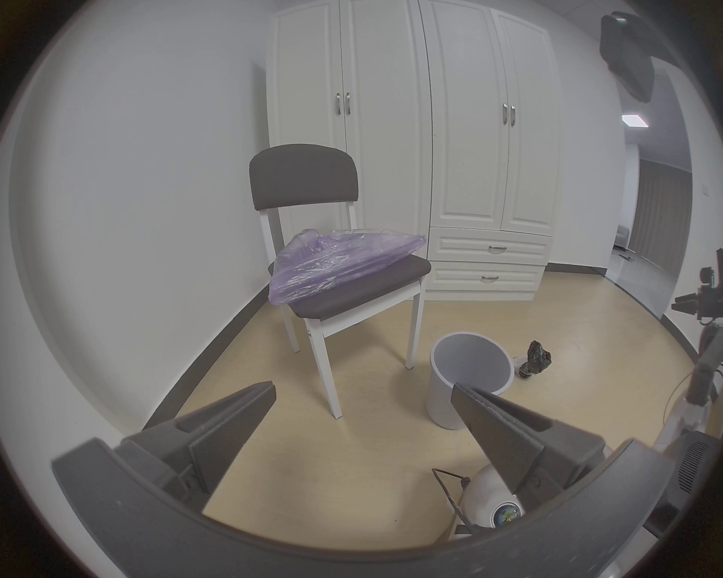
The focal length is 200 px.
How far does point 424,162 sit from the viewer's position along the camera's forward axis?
781mm

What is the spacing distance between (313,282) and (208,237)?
0.75 metres

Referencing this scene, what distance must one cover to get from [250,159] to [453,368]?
4.850ft

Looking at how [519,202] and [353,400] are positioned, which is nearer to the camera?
[353,400]

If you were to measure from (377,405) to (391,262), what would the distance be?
0.47m

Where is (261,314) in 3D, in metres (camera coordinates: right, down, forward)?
(-0.606, 0.149, 1.100)

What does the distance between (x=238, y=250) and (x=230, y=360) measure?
0.58 metres

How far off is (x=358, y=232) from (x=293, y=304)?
0.33 metres

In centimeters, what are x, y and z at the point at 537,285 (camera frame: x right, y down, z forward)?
(112.5, -3.1, 98.6)

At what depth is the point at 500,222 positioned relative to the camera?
859mm

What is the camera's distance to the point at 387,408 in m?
0.58

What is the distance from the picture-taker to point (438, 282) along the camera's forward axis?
3.531 ft

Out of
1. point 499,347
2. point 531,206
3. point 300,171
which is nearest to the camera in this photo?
point 499,347

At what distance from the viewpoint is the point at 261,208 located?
54.1cm

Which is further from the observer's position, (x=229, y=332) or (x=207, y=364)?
(x=229, y=332)

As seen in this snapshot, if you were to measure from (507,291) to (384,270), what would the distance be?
3.406ft

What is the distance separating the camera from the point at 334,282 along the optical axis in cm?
38.4

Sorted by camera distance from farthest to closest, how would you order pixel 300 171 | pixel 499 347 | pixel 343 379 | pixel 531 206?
pixel 531 206, pixel 343 379, pixel 300 171, pixel 499 347

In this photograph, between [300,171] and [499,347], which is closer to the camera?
[499,347]

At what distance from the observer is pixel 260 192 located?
1.669 ft

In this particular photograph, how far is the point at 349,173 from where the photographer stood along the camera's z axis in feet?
2.16

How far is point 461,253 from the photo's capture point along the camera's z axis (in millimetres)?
971

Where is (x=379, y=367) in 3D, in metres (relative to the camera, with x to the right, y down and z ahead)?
(0.071, 0.306, 0.738)
